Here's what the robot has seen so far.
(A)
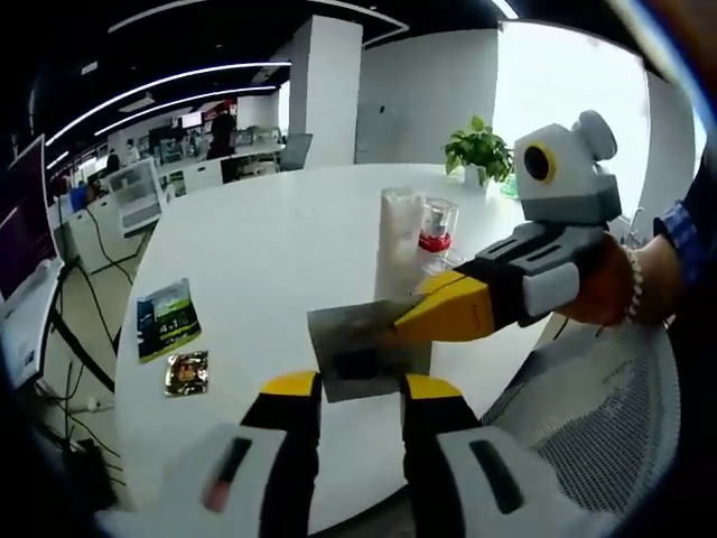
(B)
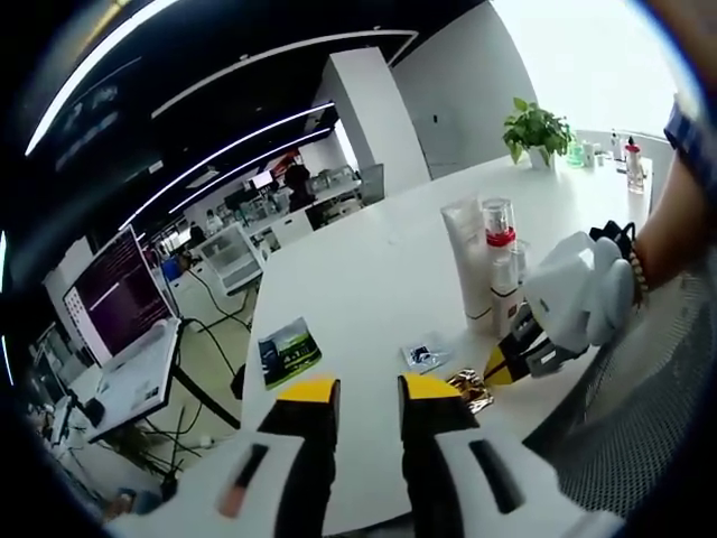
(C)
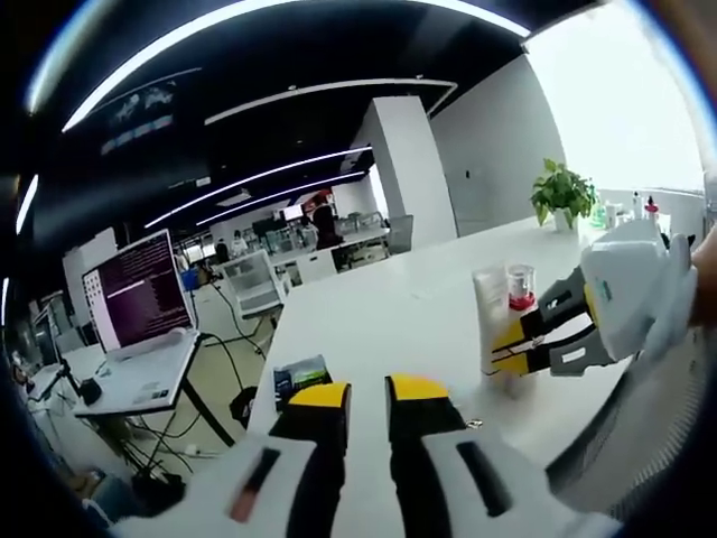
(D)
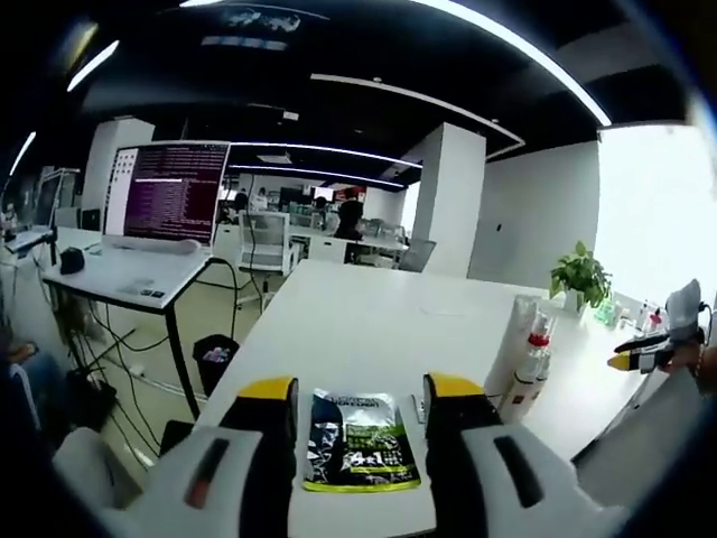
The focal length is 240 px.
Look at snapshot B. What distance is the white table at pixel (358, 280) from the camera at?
roughly 56.2 cm
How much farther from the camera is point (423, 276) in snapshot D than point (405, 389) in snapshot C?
113.2 cm
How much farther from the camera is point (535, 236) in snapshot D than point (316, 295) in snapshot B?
196.9 cm
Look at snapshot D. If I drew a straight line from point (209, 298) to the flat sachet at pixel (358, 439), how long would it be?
roughly 255.6 cm
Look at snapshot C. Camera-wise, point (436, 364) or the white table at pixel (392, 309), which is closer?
point (436, 364)
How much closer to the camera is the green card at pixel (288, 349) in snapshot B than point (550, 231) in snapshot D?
186.4 cm
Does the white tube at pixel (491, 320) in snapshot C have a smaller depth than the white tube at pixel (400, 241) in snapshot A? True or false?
false
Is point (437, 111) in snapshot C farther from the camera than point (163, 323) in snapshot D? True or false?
true
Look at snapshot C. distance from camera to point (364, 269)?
roughly 118.7 cm
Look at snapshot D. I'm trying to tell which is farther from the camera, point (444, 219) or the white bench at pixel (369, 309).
point (444, 219)
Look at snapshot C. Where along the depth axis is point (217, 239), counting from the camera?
roughly 483.0 cm
